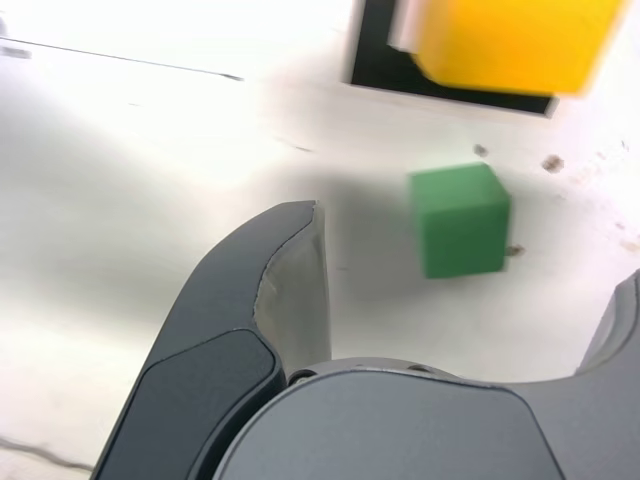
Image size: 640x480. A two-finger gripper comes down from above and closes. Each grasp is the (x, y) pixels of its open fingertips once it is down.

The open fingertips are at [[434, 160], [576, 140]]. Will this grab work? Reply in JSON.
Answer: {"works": false, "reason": "slips"}

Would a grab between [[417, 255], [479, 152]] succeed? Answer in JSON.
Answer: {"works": true}

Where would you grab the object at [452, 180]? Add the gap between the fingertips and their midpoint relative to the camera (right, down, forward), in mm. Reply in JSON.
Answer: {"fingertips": [[390, 221], [514, 203]], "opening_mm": 64, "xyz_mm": [70, -15, 204]}

